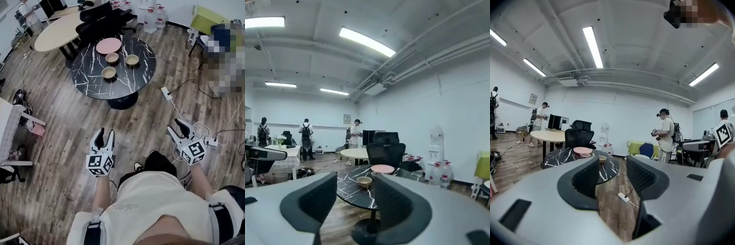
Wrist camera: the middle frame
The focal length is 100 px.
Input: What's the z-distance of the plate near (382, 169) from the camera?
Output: 1007 millimeters.
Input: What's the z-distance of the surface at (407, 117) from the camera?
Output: 2945 millimeters.
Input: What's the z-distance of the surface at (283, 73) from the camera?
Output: 2745 millimeters.
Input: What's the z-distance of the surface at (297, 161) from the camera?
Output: 1158 millimeters.
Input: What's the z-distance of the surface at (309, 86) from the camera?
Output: 3929 millimeters.
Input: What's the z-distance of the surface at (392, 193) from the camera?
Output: 65 millimeters.
